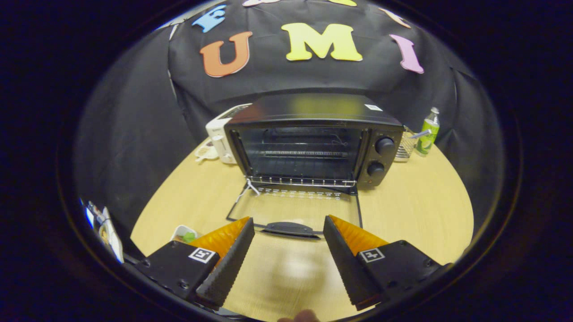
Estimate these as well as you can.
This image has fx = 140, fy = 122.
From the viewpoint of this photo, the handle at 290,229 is 0.252 m away.
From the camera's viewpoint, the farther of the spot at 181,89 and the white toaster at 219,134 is the spot at 181,89.
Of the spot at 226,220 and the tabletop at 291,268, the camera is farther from the spot at 226,220.
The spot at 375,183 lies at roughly 0.289 m from the camera.
